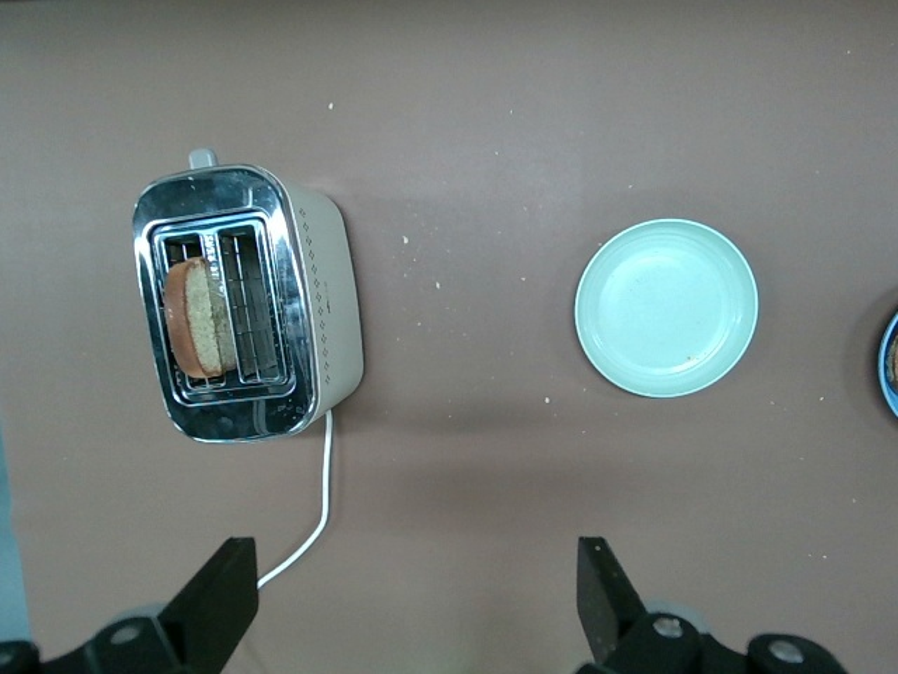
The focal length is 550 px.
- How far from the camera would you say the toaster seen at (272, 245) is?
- 18.5in
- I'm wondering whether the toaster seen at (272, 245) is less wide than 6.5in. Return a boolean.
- false
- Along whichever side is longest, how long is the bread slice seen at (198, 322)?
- 3.9in
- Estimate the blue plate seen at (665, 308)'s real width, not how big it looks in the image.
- 7.7in
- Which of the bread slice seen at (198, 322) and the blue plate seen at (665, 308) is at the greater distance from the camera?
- the blue plate
